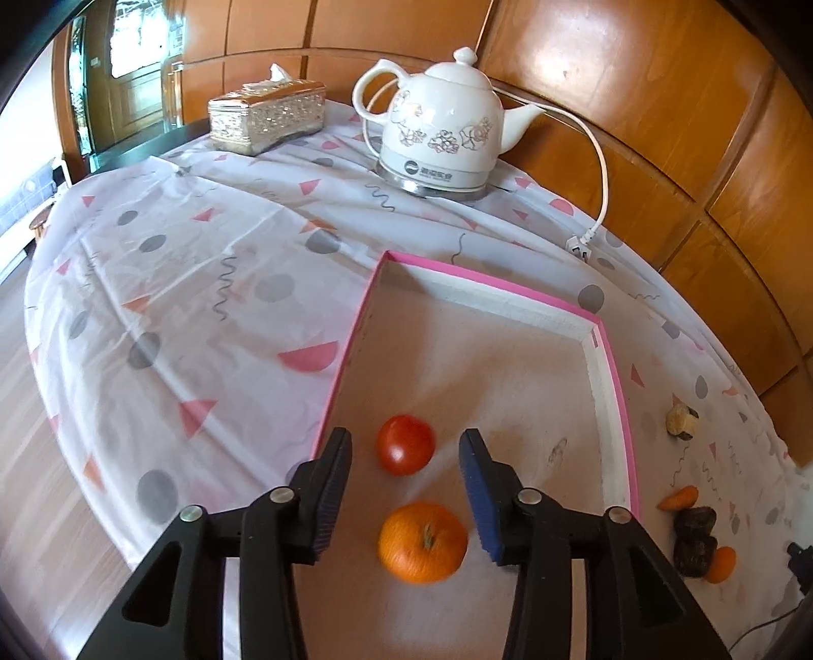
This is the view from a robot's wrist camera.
Give your best guess for how wide the red tomato at (405,443) is. (in centimetres)
Answer: 2.9 cm.
In terms of depth, which comes first from the camera: the silver tissue box at (252,118) or the red tomato at (405,443)?
Answer: The red tomato.
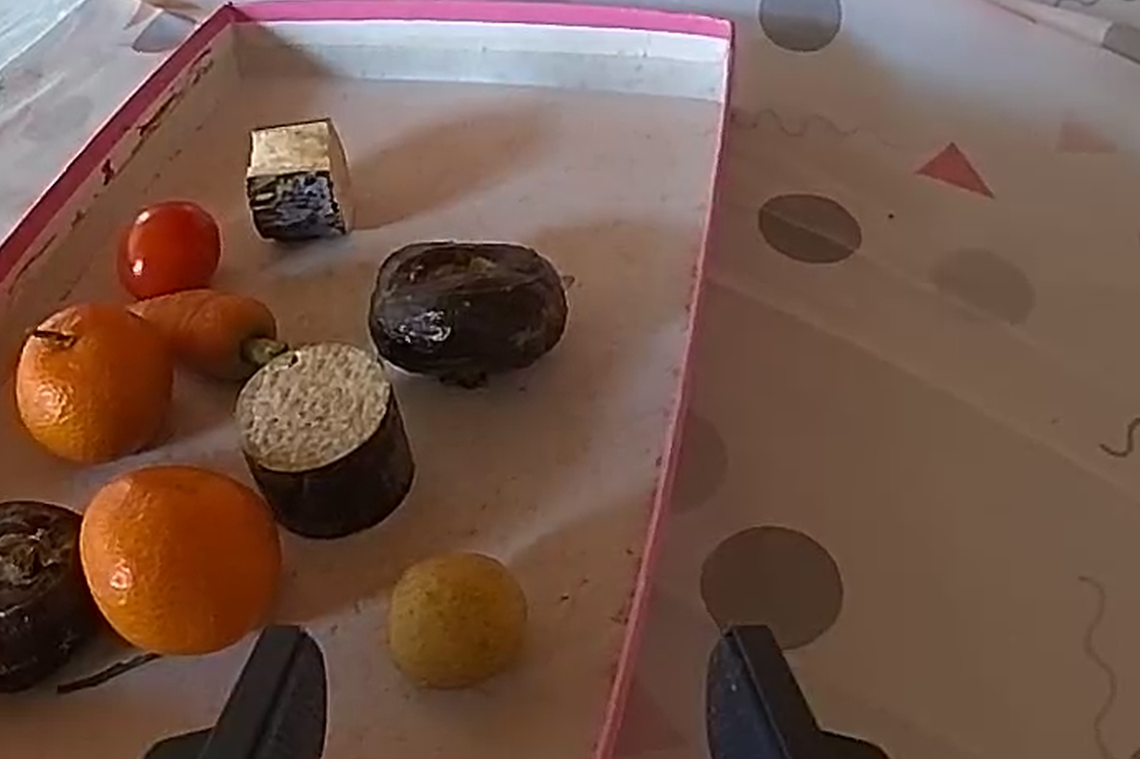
Give your best guess for how wide the small cube at (302,185) is. (in centimetres)
Answer: 2.8 cm.
In terms of depth, which comes first from the camera: the pink-rimmed tray at (567,132) or the small cube at (302,185)?
Answer: The small cube.
